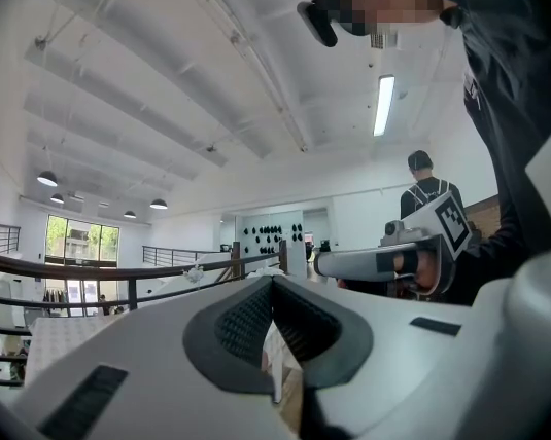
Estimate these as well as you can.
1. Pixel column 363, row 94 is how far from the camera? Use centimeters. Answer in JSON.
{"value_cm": 190.6}
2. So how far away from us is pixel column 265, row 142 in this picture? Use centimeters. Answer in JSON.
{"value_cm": 352.7}
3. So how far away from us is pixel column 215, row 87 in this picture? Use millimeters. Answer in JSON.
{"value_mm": 1932}
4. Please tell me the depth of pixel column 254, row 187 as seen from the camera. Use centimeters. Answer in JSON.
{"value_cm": 403.7}
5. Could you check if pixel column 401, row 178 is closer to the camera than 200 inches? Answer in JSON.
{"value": true}
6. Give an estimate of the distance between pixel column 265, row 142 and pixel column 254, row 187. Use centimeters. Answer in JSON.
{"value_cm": 120.8}
